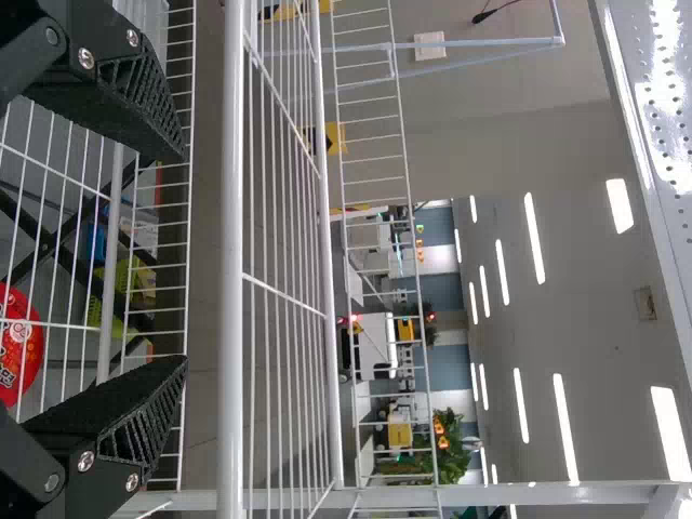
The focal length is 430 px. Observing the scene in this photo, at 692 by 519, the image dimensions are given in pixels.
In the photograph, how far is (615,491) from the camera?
38.6 centimetres

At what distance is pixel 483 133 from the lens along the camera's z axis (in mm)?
1666

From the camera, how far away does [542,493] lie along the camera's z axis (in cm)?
39.4

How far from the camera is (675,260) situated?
42.7cm

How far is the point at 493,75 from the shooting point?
1600mm

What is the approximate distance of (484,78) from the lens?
1.603m

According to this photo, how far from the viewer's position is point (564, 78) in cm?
154.6

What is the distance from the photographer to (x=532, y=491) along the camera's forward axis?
39.5cm

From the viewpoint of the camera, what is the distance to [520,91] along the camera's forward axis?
61.55 inches
